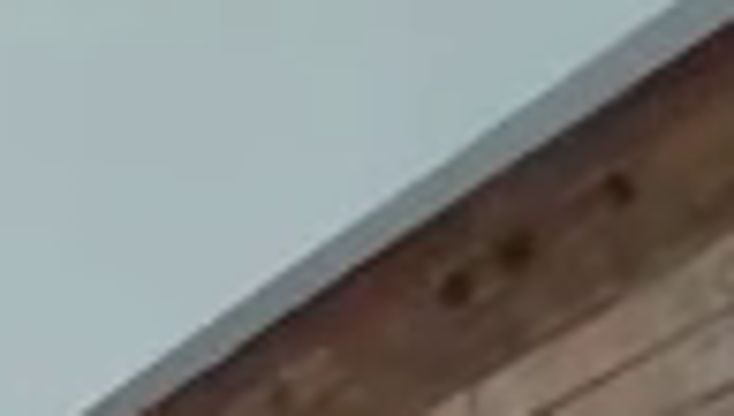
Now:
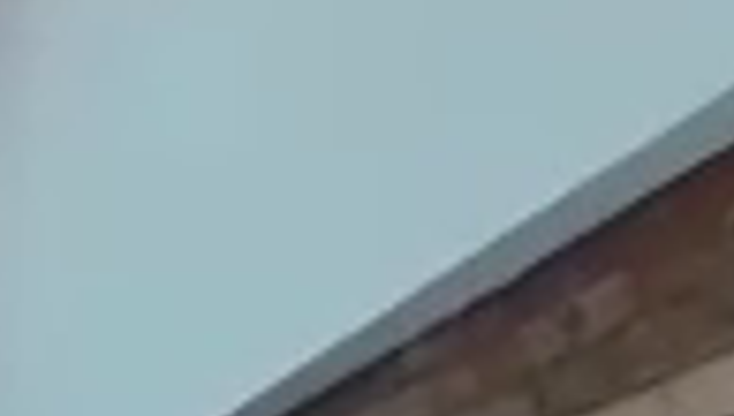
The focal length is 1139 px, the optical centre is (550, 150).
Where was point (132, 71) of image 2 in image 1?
out of view
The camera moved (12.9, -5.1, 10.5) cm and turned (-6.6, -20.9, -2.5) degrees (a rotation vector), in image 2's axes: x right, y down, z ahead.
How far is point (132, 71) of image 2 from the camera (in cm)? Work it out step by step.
Match in image 1: out of view, so can't triangulate
Estimated depth ≈ 177.0 cm
